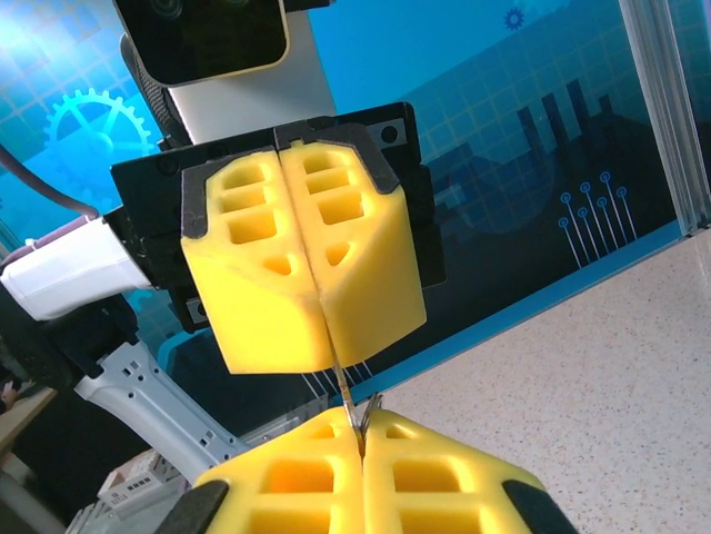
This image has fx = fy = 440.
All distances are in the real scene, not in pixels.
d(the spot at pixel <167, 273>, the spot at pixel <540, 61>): 70.8 cm.
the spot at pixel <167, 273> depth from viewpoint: 14.9 cm.
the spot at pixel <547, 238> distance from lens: 76.5 cm.
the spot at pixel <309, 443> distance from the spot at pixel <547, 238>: 77.5 cm.
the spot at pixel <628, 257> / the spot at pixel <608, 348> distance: 24.2 cm.
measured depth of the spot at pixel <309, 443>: 7.6 cm.
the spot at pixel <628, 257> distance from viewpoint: 74.2 cm.
